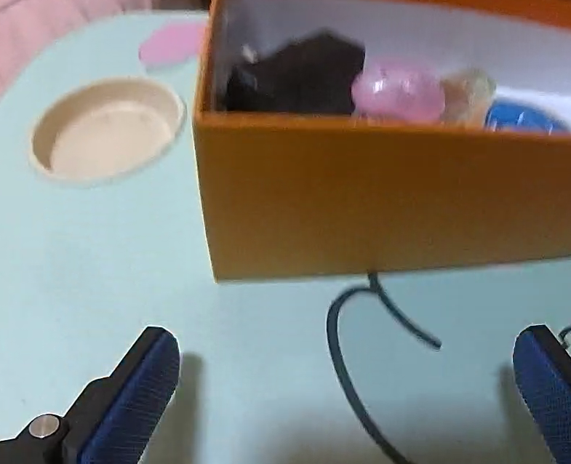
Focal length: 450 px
Looking at this photo, is the spot at x=311, y=201 farther from the camera than the spot at x=125, y=194?
Nope
Next, the distance between the spot at x=28, y=224 and the spot at x=275, y=209.
~10.8 cm
depth from camera for the spot at x=331, y=204
I'd estimate 12.0 cm.
Is it the spot at x=71, y=144 or the spot at x=103, y=283 that's closer to the camera?
The spot at x=103, y=283 sits closer.
Camera distance of the spot at x=28, y=224?
About 15.8 cm.
Is the spot at x=275, y=209 more than 20 cm from where the picture was taken?
Nope
